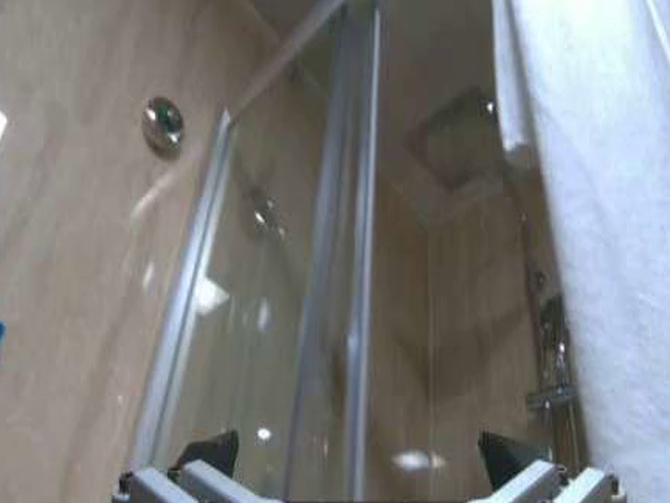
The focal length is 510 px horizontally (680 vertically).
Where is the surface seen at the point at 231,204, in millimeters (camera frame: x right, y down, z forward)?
(-226, -78, 1116)

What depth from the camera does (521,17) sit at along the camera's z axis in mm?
711

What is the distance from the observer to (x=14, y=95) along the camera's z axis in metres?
0.87

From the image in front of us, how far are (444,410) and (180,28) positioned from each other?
1036mm

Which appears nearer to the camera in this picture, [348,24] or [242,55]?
[348,24]

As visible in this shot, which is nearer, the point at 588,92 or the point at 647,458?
the point at 647,458

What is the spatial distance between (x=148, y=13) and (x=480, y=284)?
3.512 ft

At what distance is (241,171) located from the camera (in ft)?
3.85

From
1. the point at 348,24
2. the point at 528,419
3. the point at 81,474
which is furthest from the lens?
the point at 528,419

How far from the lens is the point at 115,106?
3.329ft

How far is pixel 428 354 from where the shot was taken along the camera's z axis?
1.58 meters

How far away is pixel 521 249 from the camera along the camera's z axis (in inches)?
58.89

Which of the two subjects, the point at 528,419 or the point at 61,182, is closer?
the point at 61,182

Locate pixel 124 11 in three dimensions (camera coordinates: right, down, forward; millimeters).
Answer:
(-453, -387, 1103)

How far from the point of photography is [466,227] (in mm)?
1707

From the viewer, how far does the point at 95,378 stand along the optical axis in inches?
32.43

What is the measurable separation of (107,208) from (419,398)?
3.108 ft

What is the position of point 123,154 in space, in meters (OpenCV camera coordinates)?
(-0.415, -0.143, 0.997)

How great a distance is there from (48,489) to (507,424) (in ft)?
3.40

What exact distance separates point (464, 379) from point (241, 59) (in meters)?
0.91

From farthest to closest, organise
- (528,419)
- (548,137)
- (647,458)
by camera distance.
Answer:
(528,419) > (548,137) > (647,458)

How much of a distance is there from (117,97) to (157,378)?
44.1 cm

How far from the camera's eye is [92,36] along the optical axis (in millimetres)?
1023
